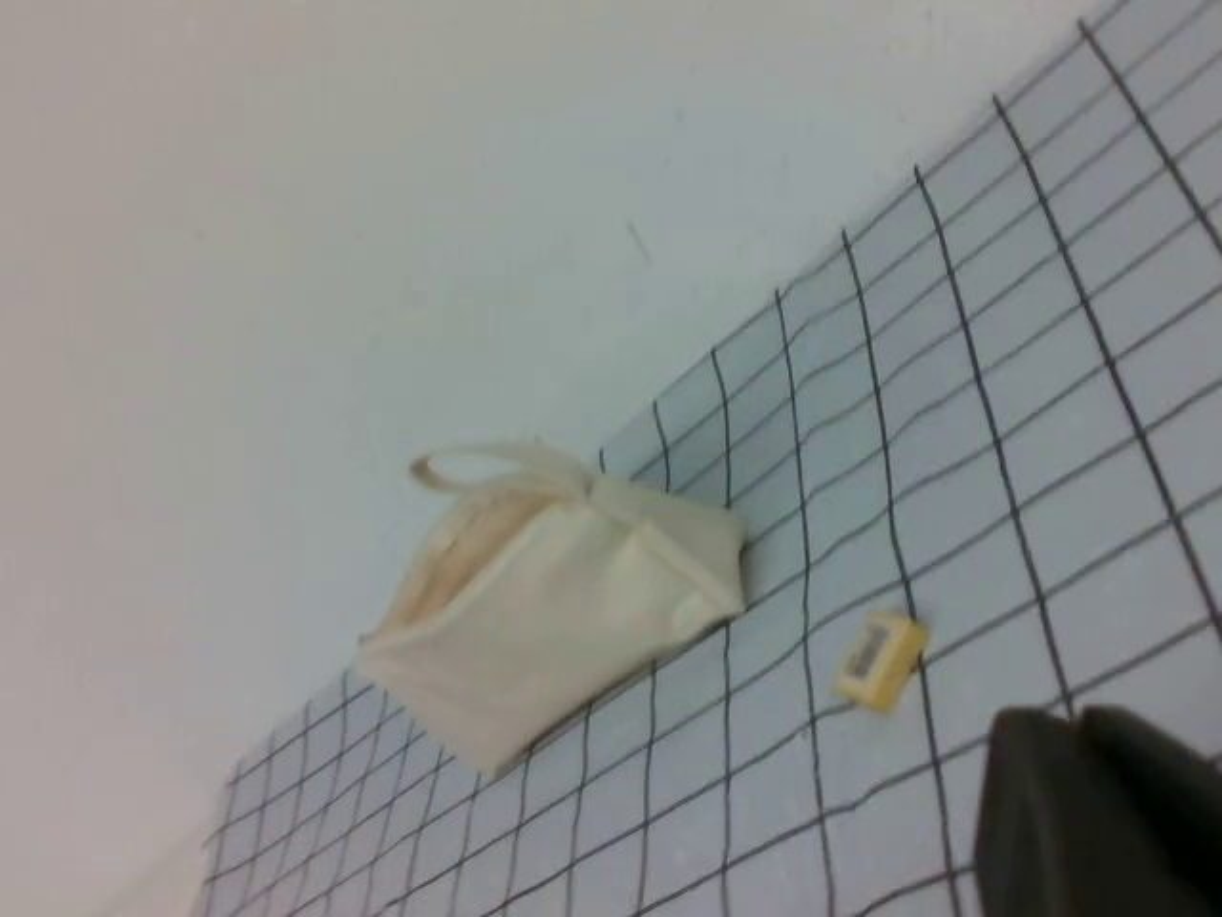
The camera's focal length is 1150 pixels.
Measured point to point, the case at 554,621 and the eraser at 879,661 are 15.7 cm apart.
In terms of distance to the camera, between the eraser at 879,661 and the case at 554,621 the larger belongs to the case.
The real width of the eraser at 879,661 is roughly 2.3 cm.
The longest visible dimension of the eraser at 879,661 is 3.7 cm.
